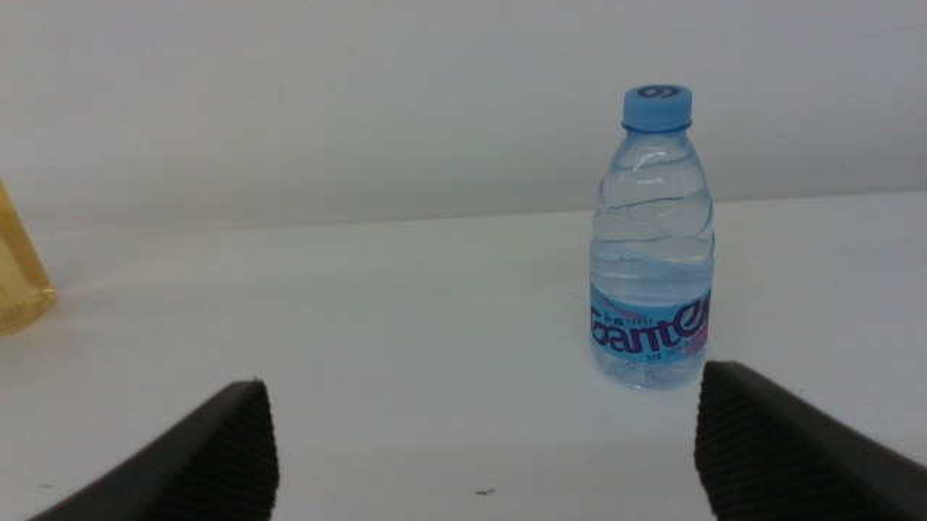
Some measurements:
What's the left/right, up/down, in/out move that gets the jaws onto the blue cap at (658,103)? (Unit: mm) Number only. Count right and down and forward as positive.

(84, -37, 212)

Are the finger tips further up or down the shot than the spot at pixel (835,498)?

up

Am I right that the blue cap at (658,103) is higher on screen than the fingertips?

yes

